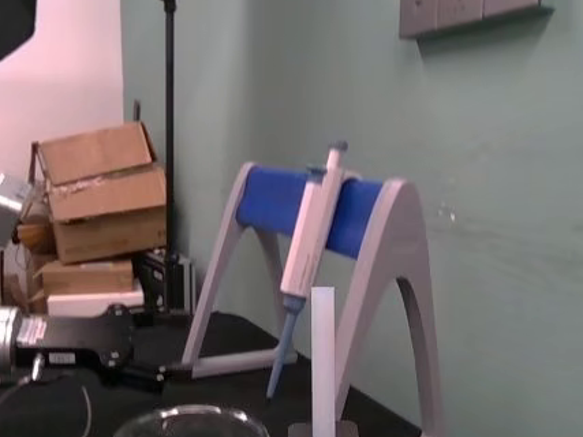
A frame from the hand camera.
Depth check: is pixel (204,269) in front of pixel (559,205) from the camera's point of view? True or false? false
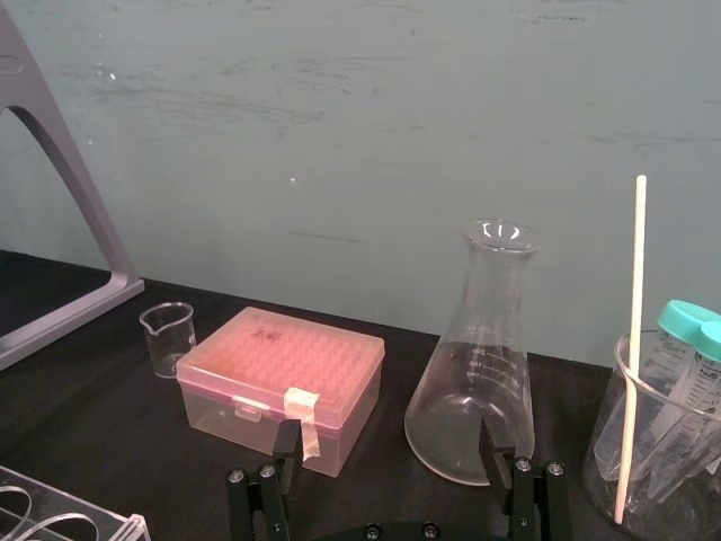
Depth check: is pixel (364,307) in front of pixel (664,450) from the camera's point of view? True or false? false
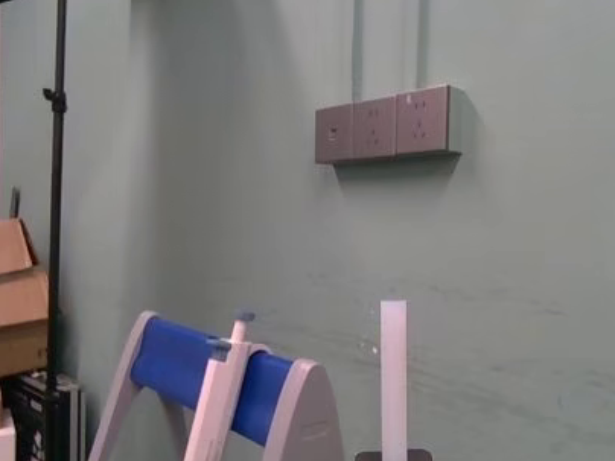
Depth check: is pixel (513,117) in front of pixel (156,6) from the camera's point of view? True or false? true
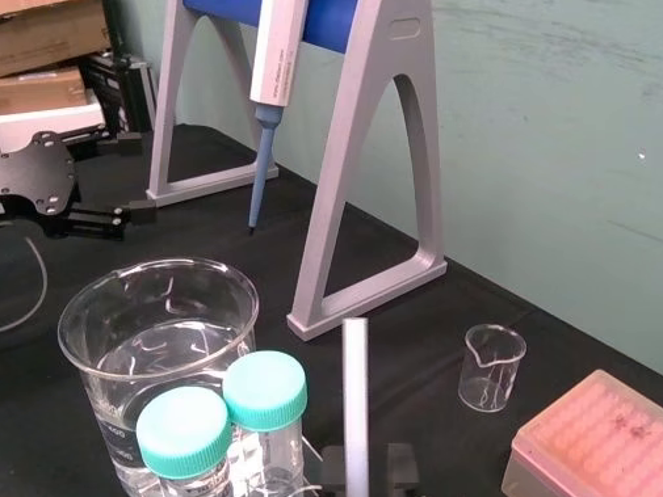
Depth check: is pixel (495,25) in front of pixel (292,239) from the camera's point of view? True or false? false
